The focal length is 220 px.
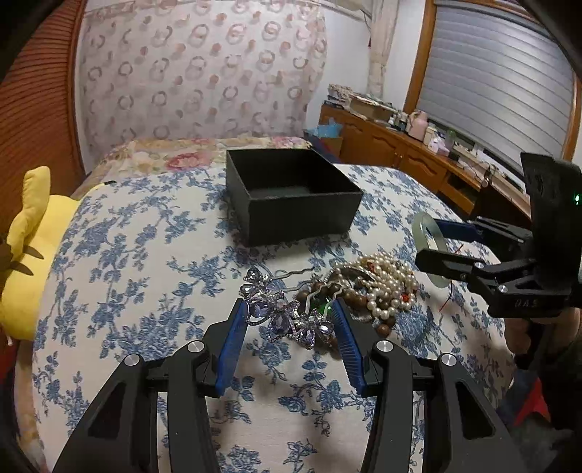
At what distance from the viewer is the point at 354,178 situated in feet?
1.300

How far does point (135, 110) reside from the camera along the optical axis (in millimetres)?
1309

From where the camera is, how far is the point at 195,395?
5.1cm

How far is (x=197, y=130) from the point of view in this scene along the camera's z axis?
172.5 centimetres

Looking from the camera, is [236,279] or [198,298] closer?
[198,298]

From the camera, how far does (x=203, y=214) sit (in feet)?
0.816

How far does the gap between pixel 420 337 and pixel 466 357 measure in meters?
0.068

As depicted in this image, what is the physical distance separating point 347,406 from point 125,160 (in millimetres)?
1301

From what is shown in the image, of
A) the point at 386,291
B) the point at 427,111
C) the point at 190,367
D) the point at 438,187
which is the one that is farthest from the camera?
the point at 427,111

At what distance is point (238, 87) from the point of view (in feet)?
5.242

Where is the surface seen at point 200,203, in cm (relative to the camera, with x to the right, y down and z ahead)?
(-11.4, -5.6, 26.4)

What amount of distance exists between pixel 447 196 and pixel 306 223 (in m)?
1.319

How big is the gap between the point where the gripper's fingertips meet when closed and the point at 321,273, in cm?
8.9

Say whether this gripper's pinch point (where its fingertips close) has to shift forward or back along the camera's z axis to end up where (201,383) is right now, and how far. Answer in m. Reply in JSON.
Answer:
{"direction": "back", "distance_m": 0.071}

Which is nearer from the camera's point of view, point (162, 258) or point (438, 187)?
point (162, 258)

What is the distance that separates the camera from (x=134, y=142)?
999mm

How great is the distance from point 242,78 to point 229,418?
7.213 ft

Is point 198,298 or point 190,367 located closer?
point 190,367

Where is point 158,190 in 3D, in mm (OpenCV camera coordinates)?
(-189, -82, 273)

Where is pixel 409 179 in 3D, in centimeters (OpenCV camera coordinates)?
(28.6, -16.5, 46.8)

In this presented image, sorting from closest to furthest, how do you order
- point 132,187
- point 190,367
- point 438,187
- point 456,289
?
point 190,367 < point 456,289 < point 132,187 < point 438,187

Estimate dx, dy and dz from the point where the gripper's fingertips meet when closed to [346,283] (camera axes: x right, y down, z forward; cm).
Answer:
(4.9, -0.3, 6.3)

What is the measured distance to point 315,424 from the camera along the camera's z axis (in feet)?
0.376

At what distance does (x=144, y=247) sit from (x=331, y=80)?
246.5 cm

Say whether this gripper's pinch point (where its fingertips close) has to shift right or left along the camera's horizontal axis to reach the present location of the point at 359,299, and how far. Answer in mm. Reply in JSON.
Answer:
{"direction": "right", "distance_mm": 58}

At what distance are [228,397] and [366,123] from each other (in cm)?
194.9

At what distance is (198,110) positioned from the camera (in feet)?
5.264
